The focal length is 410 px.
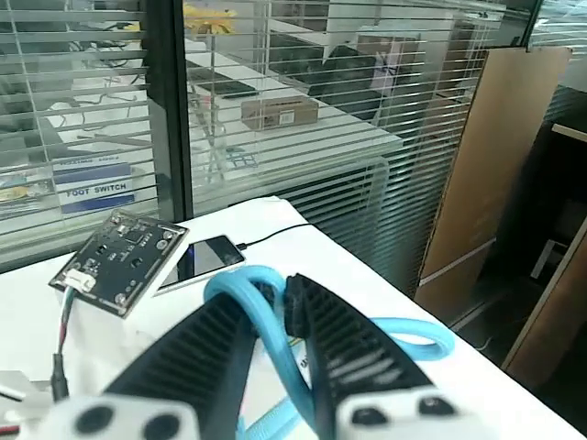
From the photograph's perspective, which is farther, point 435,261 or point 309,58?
point 435,261

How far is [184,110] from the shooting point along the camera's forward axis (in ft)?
1.966

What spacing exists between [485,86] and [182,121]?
0.744 meters

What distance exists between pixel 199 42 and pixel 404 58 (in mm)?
451

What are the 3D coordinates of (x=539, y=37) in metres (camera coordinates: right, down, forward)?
(0.606, -0.469, 1.059)

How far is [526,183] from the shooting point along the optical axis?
144.5cm

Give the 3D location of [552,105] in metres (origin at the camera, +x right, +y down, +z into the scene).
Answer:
(0.787, -0.361, 1.306)

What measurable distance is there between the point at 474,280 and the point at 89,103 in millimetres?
1406

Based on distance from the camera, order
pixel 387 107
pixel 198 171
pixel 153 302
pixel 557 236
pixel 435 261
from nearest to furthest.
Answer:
pixel 153 302 → pixel 198 171 → pixel 387 107 → pixel 435 261 → pixel 557 236

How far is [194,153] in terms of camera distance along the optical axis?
0.673 m

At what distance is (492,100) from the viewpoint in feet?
3.412

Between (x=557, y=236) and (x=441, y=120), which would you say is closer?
(x=441, y=120)

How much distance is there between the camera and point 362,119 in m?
0.878

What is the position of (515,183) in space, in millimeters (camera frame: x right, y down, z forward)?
(703, -121, 1375)

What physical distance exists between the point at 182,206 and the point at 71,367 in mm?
297

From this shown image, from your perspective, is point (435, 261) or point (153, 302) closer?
point (153, 302)

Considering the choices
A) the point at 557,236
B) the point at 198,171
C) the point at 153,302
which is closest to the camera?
the point at 153,302

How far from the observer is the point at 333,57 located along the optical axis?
74.7cm

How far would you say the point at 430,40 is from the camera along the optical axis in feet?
2.845

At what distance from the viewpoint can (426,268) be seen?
4.085 ft

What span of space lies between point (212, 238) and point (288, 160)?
0.253m

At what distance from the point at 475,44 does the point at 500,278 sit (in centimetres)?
112.5

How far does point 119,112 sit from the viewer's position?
1.900 feet
